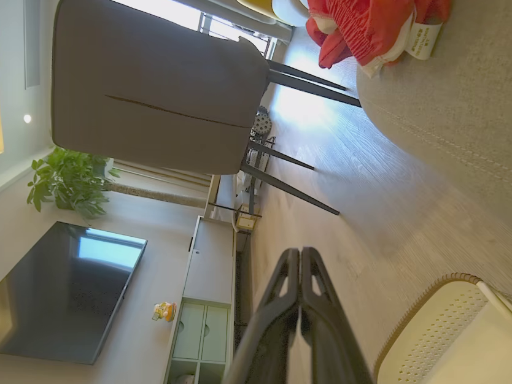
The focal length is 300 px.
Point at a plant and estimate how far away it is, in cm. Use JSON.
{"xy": [70, 181], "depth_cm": 293.5}
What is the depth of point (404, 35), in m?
0.268
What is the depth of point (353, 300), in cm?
89.6
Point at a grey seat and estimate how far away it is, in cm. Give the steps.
Position in the image: (160, 84)
Edges: (183, 169), (215, 37)
Span in pixels = sqrt((215 - 183)**2 + (169 - 37)**2) = 136 px
Physical span ~ 38.6 cm
Distance from the camera = focal length * physical span / span in pixels = 300 * 38.6 / 136 = 85.1 cm
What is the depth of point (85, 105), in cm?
76.0
